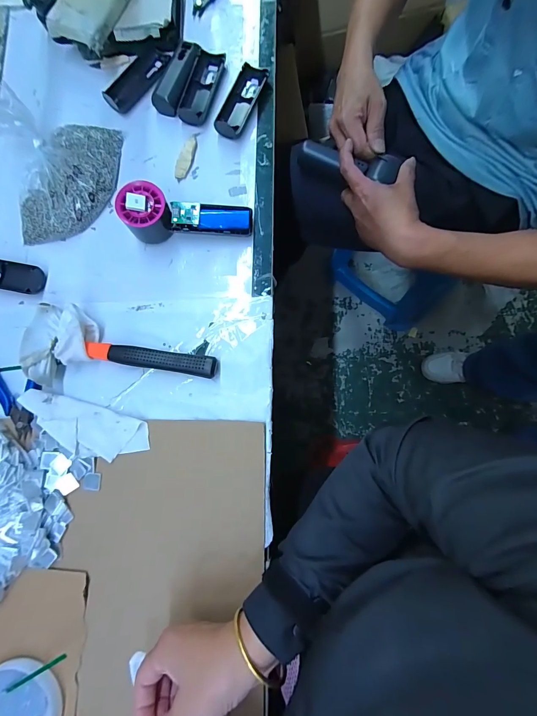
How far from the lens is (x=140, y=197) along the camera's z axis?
381 mm

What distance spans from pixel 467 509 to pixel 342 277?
3.012 feet

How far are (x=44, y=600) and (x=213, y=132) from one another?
672mm

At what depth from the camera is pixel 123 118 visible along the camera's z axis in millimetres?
460

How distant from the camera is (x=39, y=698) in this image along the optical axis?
37.4 centimetres

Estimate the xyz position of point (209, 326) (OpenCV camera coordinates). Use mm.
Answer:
(-75, -39, 413)

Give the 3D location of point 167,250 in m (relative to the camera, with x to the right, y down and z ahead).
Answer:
(-0.133, -0.142, 0.433)

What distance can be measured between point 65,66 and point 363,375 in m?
0.997

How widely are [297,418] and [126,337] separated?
784mm

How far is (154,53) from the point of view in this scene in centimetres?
45.7

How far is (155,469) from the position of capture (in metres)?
0.459

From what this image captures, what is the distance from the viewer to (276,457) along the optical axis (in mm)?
1111

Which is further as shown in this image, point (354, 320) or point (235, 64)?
point (354, 320)

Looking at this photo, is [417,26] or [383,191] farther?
[417,26]

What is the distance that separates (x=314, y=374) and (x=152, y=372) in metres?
0.753

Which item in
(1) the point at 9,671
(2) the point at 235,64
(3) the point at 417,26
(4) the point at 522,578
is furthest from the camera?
(3) the point at 417,26

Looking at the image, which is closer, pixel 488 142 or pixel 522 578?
pixel 522 578

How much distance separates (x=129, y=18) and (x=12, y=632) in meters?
0.814

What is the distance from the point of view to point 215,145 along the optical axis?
0.442 meters

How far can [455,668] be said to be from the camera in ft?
0.472

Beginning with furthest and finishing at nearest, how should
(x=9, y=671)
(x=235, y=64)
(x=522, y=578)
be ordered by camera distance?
1. (x=235, y=64)
2. (x=9, y=671)
3. (x=522, y=578)

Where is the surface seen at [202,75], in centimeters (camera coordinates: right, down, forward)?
(-9.1, -38.9, 45.3)

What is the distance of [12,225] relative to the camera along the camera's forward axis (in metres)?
0.444
